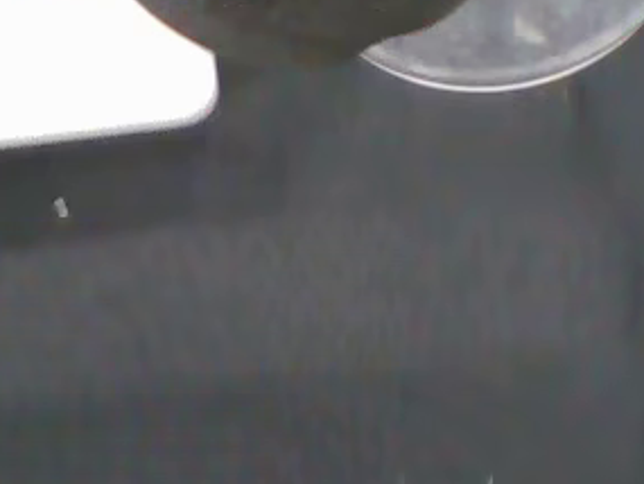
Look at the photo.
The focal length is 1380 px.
The spot at column 290, row 256 appears at a camera distance of 24.4 cm.
The spot at column 502, row 182 appears at a camera distance of 25.5 cm.
The spot at column 543, row 281 appears at a camera distance of 24.5 cm.
